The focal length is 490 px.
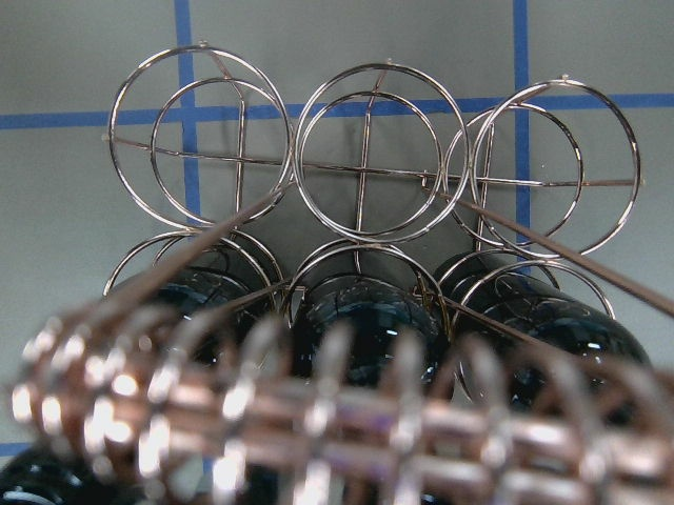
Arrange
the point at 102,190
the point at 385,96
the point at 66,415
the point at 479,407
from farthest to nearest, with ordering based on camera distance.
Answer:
the point at 102,190 > the point at 385,96 > the point at 479,407 > the point at 66,415

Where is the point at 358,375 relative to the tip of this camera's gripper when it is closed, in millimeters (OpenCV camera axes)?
(-6, -18, 2)

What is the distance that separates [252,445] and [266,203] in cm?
24.5

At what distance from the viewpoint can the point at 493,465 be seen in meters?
0.110

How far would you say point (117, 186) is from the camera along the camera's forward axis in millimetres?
344

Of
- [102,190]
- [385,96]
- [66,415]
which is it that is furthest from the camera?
[102,190]

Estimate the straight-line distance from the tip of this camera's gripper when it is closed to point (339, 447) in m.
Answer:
0.052

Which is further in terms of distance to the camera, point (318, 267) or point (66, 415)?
point (318, 267)

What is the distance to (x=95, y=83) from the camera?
33.5cm

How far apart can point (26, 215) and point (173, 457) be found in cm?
33.3

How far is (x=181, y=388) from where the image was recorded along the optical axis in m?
0.101

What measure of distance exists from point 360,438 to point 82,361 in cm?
6.7

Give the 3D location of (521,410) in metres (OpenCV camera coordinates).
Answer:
(0.068, 0.061, 0.185)

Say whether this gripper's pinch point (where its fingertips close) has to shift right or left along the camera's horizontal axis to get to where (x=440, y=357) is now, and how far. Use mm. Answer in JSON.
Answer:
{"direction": "right", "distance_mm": 27}

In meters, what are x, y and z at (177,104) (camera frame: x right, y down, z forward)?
(-0.115, -0.101, 0.338)

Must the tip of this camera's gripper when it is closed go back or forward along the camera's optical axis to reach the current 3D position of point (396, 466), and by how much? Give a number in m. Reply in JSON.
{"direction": "back", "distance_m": 0.049}

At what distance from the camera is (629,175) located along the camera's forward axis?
35.1cm

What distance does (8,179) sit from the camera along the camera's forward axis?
34.1cm

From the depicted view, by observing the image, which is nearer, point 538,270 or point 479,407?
point 479,407

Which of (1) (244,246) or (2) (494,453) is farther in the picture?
(1) (244,246)

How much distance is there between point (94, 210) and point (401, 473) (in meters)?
0.312

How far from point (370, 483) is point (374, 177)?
0.845 ft

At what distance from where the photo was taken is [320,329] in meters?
0.191

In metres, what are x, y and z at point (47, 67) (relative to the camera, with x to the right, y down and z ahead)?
(-0.204, -0.125, 0.334)

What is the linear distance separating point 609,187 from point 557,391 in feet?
0.776

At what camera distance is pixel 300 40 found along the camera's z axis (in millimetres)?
336

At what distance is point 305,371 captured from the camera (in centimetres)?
19.2
